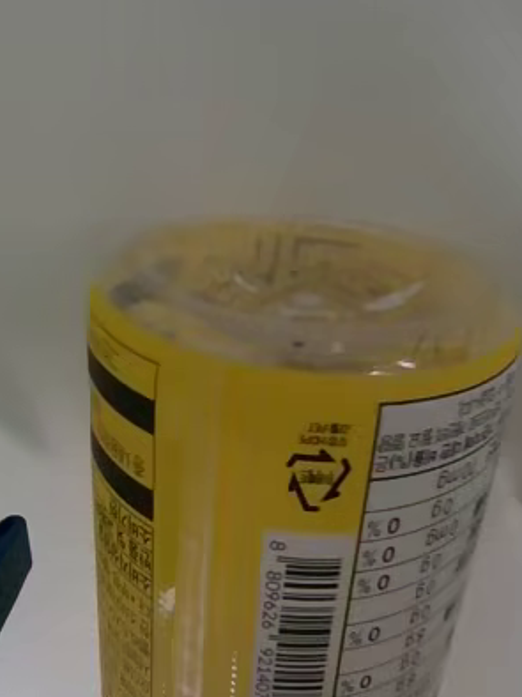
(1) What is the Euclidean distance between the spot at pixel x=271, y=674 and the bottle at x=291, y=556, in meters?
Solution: 0.021 meters.
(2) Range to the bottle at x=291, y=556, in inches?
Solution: 3.3 inches.
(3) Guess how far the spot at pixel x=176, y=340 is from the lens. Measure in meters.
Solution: 0.080 meters.
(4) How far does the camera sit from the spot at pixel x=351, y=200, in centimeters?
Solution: 12.6 centimeters.
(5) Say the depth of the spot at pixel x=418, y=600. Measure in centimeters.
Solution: 9.3 centimeters.
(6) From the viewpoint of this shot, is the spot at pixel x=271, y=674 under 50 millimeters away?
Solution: No.
